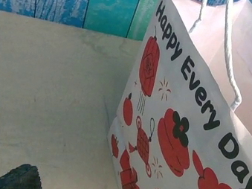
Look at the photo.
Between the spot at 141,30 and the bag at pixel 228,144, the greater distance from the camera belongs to the spot at 141,30.
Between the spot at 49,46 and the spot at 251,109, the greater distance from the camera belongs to the spot at 49,46.
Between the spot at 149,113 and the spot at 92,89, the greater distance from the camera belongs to the spot at 92,89.
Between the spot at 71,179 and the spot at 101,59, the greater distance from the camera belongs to the spot at 101,59.
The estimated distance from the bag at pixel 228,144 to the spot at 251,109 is 13.7 cm.
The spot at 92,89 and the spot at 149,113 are 23.3 cm apart.
